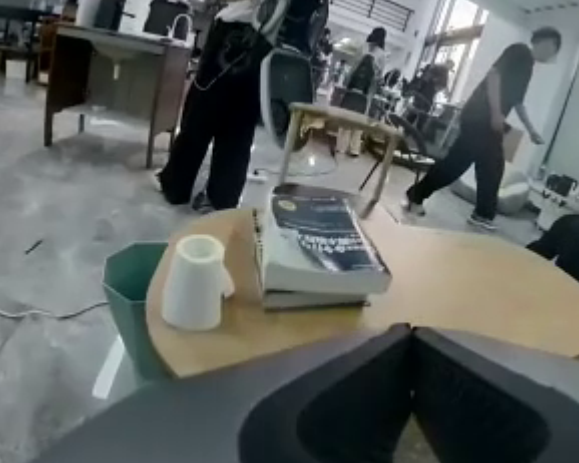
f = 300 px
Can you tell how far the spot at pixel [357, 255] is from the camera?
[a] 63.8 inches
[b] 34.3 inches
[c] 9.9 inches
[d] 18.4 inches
d
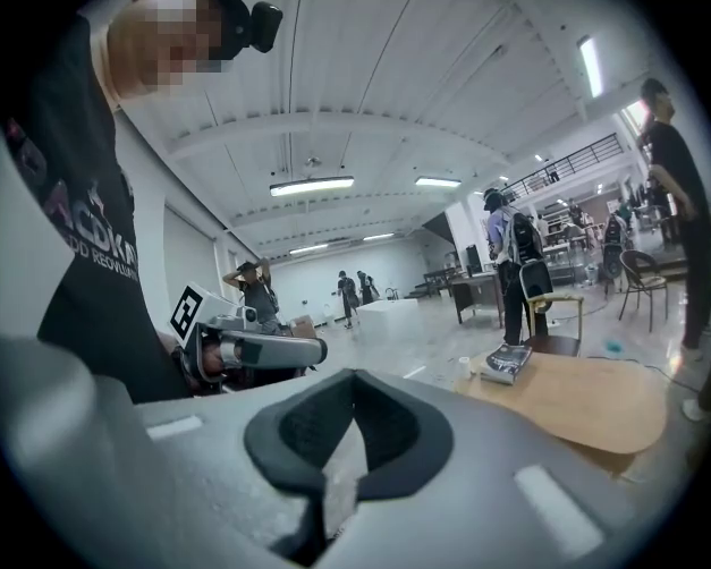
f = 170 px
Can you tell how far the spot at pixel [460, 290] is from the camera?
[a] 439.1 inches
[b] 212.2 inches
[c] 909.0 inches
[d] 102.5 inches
d
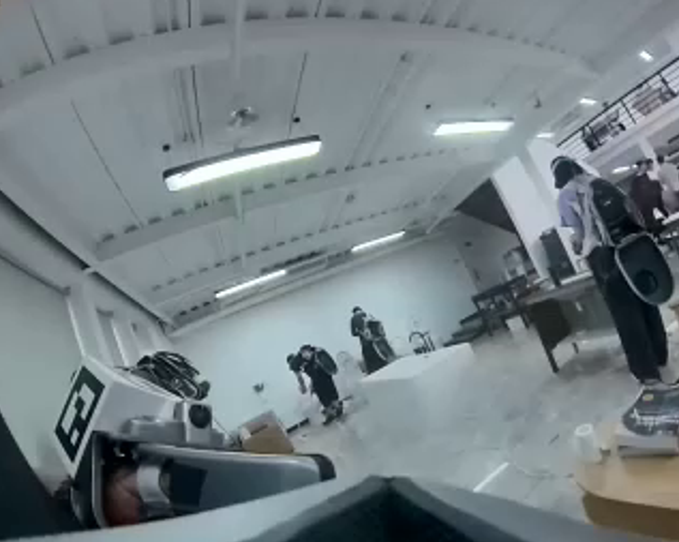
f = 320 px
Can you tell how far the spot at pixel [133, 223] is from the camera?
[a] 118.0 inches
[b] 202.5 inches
a
